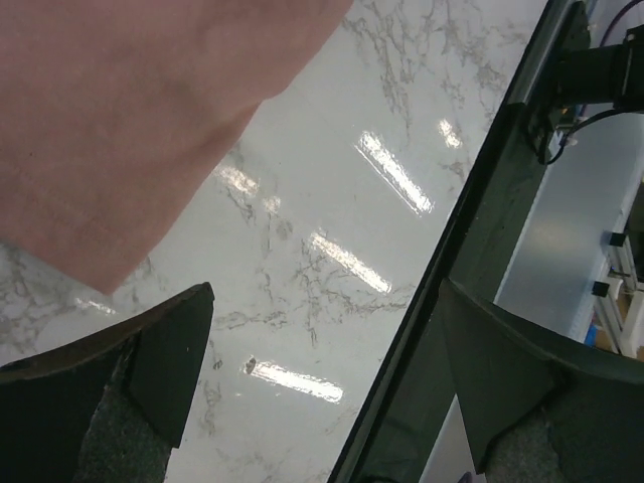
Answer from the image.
camera-to-surface at x=571, y=31 distance	48 centimetres.
the surface at x=589, y=62 depth estimate	44 centimetres.
far object the surface at x=115, y=267 vs the surface at x=273, y=111	The surface at x=273, y=111.
camera-to-surface at x=341, y=130 distance	28 centimetres.
the surface at x=341, y=130 / the surface at x=589, y=62 distance	35 centimetres.
d_depth(the surface at x=614, y=258, the surface at x=504, y=424)	73 centimetres.
distance from the surface at x=504, y=424 to the surface at x=273, y=111	21 centimetres.
